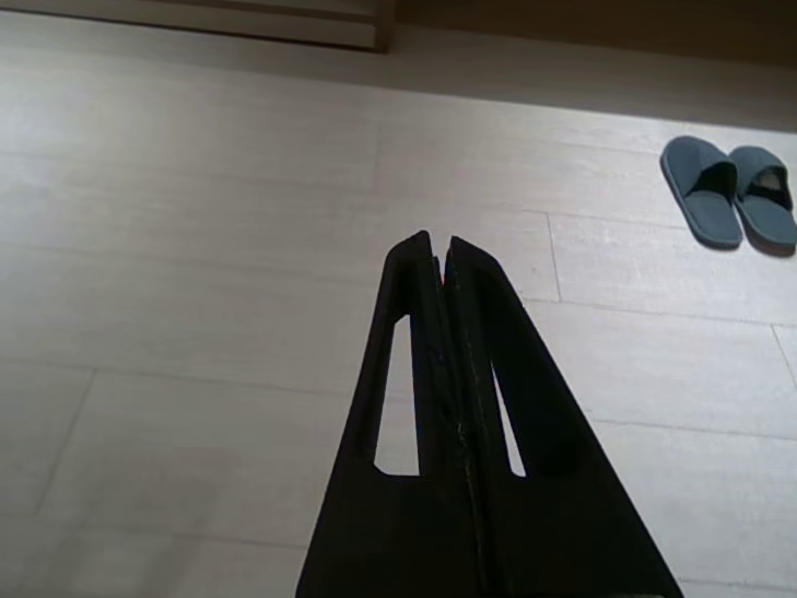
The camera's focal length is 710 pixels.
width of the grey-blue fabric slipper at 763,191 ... 9.2 cm
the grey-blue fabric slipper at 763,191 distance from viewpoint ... 120.1 cm
